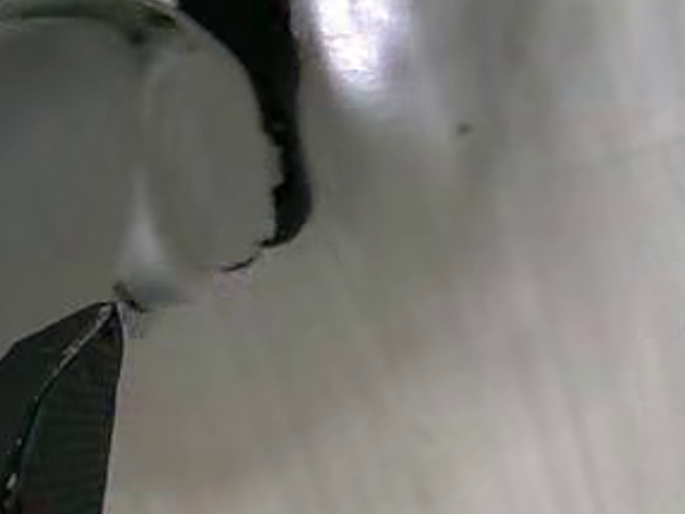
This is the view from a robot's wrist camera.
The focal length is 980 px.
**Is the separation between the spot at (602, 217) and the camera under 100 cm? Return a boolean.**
true

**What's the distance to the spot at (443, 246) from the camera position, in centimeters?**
roughly 63.3 cm

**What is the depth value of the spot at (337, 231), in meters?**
roughly 0.641 m

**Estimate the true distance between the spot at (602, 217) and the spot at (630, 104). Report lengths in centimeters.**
roughly 7.4 cm

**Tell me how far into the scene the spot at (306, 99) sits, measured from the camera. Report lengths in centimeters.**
roughly 61.2 cm

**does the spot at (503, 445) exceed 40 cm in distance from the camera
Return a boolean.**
true

